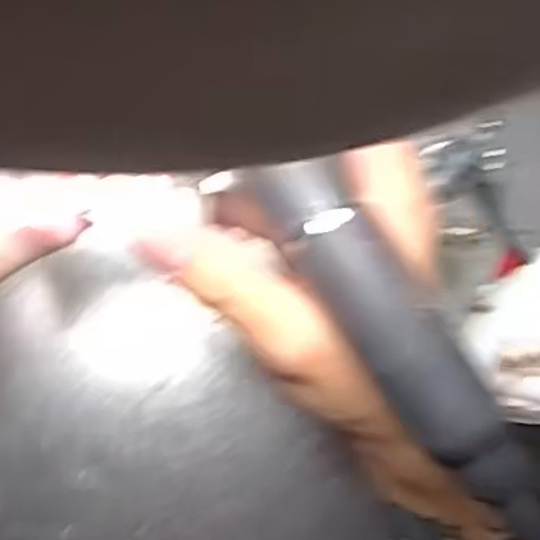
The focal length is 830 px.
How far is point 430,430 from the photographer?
230mm

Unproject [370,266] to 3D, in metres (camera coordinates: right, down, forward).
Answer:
(0.027, 0.000, 0.230)

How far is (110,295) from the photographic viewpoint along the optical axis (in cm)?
36.4

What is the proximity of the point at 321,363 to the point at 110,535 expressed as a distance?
0.540ft

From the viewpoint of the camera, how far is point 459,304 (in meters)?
0.373

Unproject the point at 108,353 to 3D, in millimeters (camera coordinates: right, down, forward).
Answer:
(-72, 37, 362)

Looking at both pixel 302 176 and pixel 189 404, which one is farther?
pixel 189 404

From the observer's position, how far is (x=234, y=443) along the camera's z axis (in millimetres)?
364

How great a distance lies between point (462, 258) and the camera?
38.5 centimetres

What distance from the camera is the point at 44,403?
35.7cm

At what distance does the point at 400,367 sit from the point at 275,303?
40mm

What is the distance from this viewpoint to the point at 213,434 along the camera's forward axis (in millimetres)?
363

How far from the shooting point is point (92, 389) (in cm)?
36.0

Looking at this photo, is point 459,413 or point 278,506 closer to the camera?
point 459,413

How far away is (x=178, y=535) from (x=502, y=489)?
17.1cm

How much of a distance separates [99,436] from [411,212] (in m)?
0.184

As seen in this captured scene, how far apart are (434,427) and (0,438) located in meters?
0.206

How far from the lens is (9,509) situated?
35.1 centimetres

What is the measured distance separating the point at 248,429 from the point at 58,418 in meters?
0.085

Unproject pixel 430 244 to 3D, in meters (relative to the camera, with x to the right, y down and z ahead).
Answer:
(0.046, -0.007, 0.248)
